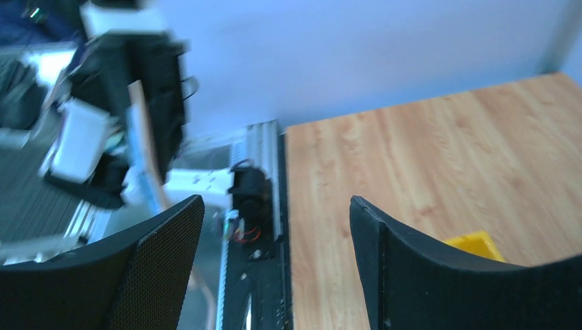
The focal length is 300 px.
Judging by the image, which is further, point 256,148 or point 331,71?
point 256,148

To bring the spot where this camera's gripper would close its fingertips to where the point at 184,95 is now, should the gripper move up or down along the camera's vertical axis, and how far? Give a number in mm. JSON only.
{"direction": "up", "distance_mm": 87}

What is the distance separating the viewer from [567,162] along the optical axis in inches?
22.73

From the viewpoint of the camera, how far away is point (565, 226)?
50.8 cm

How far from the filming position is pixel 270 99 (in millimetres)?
801

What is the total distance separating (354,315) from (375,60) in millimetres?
566

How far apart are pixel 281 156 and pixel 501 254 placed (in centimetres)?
50.4

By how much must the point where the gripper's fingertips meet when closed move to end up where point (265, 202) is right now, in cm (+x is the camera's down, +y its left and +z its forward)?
(5.7, 3.9, 42.7)

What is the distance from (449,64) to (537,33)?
0.633 ft

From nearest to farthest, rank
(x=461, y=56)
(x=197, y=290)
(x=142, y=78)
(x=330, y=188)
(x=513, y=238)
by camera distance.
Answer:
(x=142, y=78)
(x=513, y=238)
(x=197, y=290)
(x=330, y=188)
(x=461, y=56)

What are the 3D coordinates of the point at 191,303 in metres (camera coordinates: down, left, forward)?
(0.278, 0.193, 0.583)

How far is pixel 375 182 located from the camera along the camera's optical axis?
25.77 inches

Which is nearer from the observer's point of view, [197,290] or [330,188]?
[197,290]

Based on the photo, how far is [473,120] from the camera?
0.694 m

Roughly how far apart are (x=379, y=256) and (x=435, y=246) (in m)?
0.022

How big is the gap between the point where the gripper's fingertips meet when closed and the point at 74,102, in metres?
0.355

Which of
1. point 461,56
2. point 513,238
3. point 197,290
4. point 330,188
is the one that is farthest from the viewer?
point 461,56

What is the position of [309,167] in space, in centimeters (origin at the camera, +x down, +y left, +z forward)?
(1.0, -5.1, 72.8)

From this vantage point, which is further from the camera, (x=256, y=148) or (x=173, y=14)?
(x=256, y=148)

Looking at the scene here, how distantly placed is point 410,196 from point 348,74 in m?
0.339

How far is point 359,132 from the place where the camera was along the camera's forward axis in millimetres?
758

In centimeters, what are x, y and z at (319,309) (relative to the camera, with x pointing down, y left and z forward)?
(25.8, -5.5, 52.2)

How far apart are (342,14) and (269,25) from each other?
0.529 feet

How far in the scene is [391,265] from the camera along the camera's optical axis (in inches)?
3.49

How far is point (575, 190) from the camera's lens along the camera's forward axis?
54.1cm

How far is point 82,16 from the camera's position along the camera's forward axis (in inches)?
11.22

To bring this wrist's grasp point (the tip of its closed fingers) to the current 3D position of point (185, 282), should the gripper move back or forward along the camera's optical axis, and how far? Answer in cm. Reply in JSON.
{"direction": "back", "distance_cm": 2.6}
